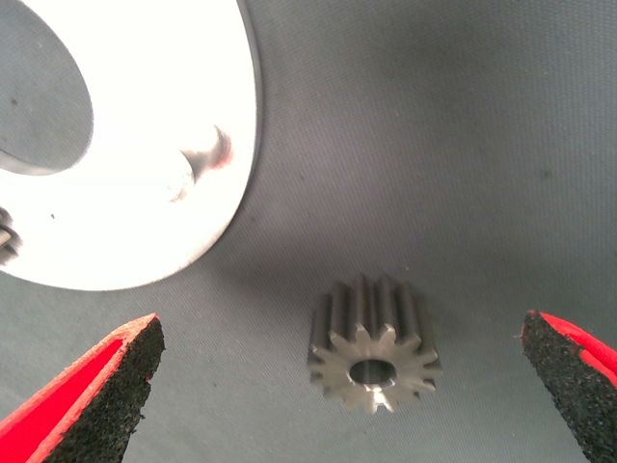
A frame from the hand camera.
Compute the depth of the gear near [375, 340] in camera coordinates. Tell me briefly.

The gear near [375, 340] sits about 0.11 meters away.

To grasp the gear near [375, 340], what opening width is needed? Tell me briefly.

Roughly 0.04 meters.

